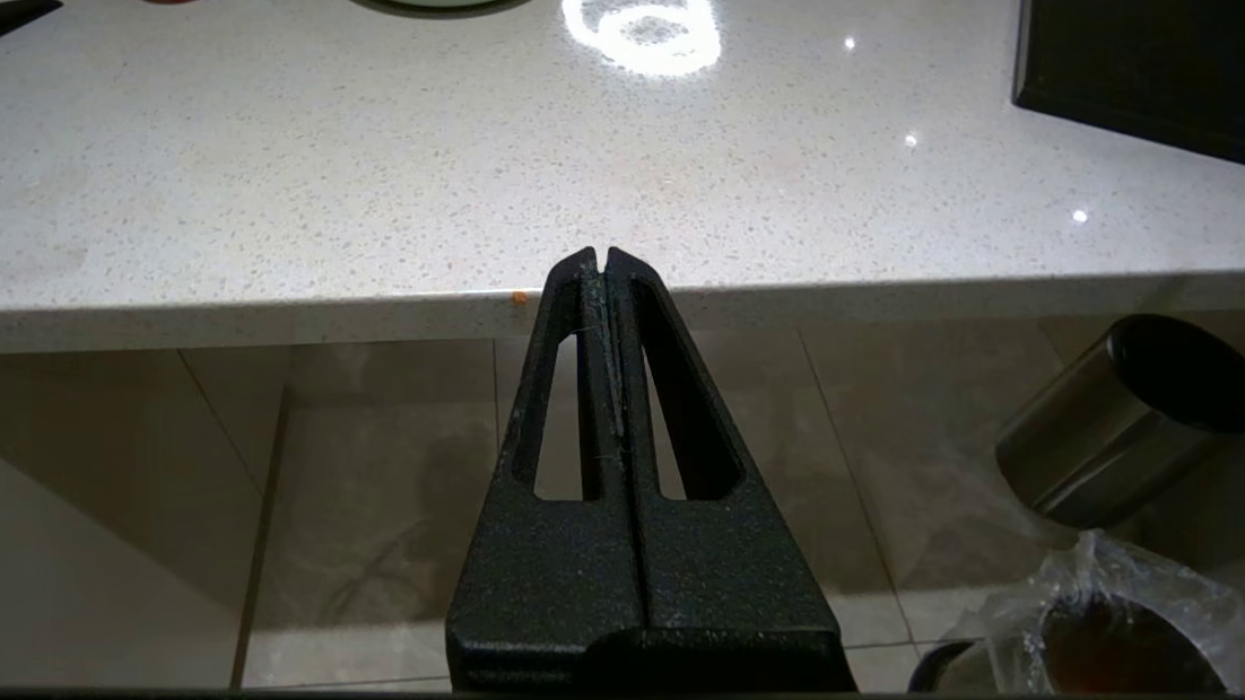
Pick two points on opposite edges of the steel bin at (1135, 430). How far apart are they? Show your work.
Real size ~ 22.2 cm
Opposite edges: (1085, 356), (1171, 483)
Size in the image = sqrt((1171 - 1085)**2 + (483 - 356)**2) = 153 px
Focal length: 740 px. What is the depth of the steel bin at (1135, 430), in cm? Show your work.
Depth = focal length * real size / size in the image = 740 * 22.2 / 153 = 107.4 cm
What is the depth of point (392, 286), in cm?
39.3
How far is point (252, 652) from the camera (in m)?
1.070
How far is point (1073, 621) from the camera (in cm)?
84.2
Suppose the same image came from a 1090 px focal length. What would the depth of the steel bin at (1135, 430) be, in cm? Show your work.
Depth = focal length * real size / size in the image = 1090 * 22.2 / 153 = 158.2 cm
